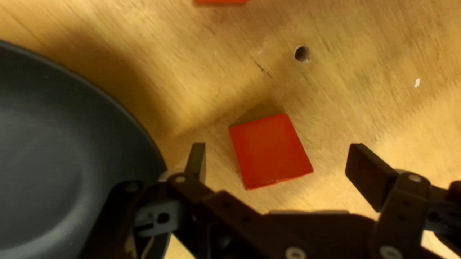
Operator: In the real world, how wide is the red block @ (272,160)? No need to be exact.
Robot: About 0.04 m
